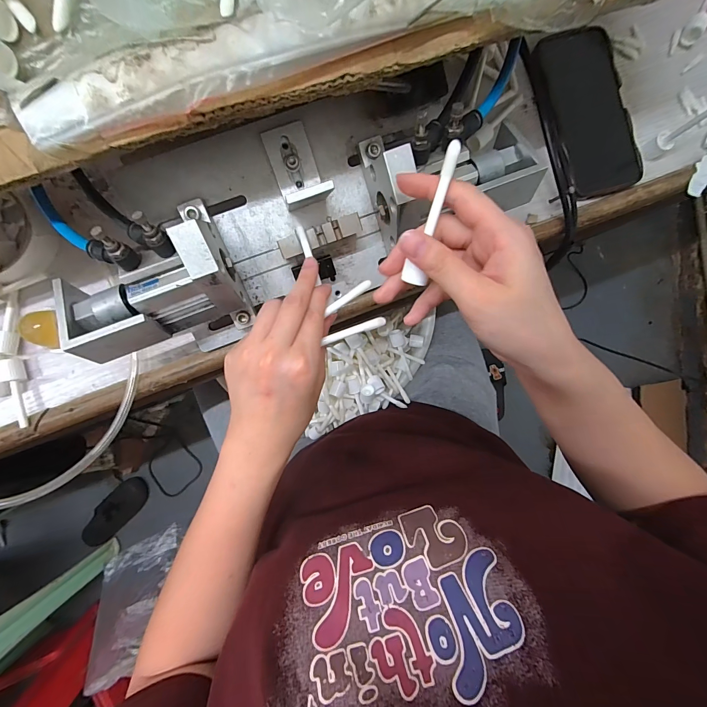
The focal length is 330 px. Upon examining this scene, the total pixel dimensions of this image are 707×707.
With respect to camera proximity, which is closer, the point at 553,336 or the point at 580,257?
the point at 553,336

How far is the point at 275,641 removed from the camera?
0.178 meters

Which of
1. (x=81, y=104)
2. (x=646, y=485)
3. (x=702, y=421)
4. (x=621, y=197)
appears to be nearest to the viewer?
(x=81, y=104)

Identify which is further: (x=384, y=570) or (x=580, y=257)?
(x=580, y=257)

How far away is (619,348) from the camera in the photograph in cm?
126.1

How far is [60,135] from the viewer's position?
186 mm

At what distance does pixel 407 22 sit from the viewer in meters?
0.192

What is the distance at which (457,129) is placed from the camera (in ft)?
0.777

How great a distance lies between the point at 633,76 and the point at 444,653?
22.03 inches

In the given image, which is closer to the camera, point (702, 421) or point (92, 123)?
point (92, 123)

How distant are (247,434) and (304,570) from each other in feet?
0.315

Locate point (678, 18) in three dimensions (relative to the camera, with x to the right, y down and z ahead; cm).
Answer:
(35.5, -36.7, 36.6)

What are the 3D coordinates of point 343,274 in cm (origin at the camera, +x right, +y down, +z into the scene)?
(-1.0, -7.6, 31.9)

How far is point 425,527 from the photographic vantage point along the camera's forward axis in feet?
0.701

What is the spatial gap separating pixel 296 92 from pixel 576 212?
297 millimetres

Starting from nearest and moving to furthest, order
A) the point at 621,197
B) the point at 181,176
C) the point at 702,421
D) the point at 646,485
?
1. the point at 646,485
2. the point at 181,176
3. the point at 621,197
4. the point at 702,421

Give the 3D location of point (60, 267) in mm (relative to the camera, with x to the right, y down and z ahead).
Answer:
(-284, -84, 325)

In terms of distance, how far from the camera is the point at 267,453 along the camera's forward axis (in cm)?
24.3

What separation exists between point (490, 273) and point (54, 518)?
1.400 metres

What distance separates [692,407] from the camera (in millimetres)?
1191

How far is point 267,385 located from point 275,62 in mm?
187

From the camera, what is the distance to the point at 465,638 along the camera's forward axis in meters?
0.167

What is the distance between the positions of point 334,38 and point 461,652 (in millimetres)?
331
